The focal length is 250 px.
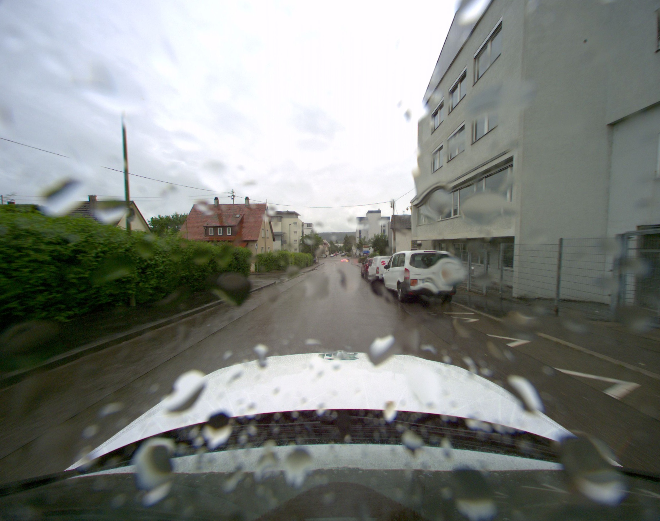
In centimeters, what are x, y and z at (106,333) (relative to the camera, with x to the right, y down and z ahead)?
(-601, 195, 651)

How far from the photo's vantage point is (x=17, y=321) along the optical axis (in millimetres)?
5056

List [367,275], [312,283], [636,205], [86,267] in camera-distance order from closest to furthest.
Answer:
[86,267]
[636,205]
[312,283]
[367,275]

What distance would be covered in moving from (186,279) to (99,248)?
4.01 metres

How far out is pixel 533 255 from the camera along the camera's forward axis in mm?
10472

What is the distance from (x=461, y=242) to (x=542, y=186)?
1002 centimetres

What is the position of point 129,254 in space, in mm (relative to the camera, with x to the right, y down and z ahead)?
(-5862, -127, 7046)

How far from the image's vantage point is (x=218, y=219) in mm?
32417

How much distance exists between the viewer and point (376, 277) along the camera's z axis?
47.5ft

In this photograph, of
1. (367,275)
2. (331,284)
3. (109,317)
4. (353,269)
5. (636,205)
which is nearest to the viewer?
(109,317)

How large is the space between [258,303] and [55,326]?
16.4 feet

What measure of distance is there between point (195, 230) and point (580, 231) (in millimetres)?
35958

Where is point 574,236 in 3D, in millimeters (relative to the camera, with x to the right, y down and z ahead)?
(9773, -920, 10061)

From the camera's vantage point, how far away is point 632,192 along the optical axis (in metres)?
8.86

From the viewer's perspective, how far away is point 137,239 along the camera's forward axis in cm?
759

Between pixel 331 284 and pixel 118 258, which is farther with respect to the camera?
pixel 331 284

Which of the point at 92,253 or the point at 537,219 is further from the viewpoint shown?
the point at 537,219

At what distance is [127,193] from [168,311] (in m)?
3.99

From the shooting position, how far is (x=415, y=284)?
336 inches

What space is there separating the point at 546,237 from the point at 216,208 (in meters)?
35.5

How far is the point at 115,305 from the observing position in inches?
277

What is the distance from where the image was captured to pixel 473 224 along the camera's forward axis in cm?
1494

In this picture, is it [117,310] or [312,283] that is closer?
[117,310]
